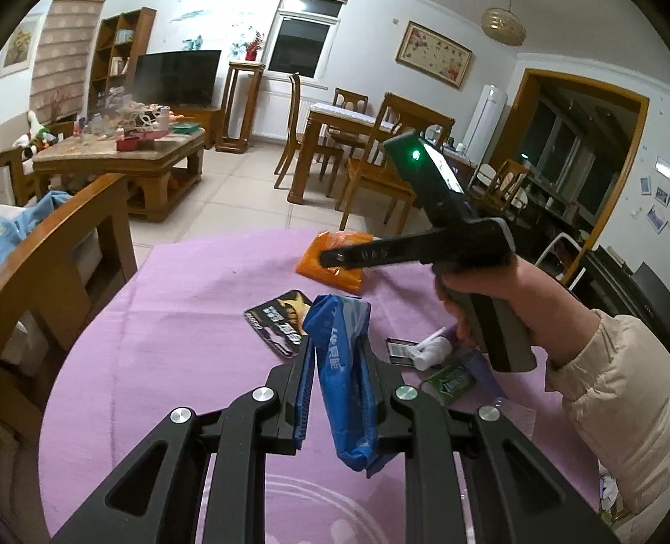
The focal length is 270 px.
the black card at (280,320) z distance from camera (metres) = 0.216
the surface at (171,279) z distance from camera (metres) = 0.209
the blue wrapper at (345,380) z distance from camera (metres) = 0.094
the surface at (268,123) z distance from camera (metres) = 3.052
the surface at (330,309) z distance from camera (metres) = 0.106
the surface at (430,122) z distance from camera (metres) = 1.308
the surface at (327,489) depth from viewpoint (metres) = 0.122
